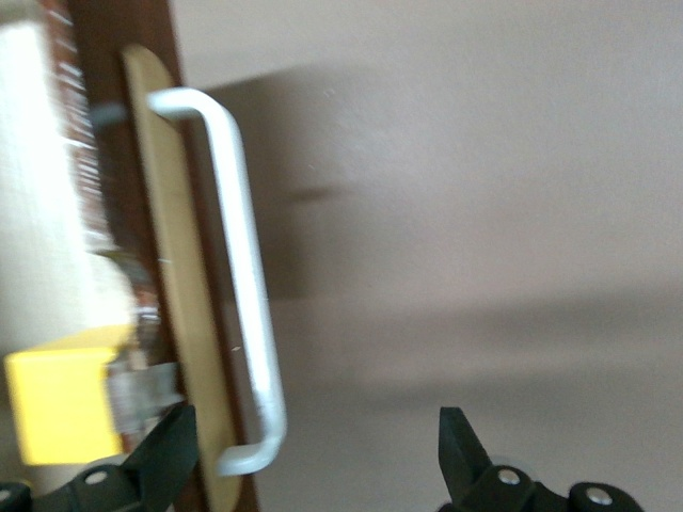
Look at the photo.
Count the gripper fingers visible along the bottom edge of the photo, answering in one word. Two
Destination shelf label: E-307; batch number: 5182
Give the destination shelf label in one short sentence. The destination shelf label is E-307.
Tell me the distance between the camera and the block at (60, 400). (in inches) About 6.7 inches
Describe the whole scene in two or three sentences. A pale, curved bar handle is mounted on a tan strip against a dark brown upright, beside a plain greyish surface with soft shadows. A yellow box-shaped object sits at the lower left, and black gripper fingers reach in from the bottom edge. The left side of the picture is bright and blurry.
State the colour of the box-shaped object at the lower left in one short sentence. It is yellow.
What's the range from the camera to point (570, 409)? (in inches) About 11.7 inches
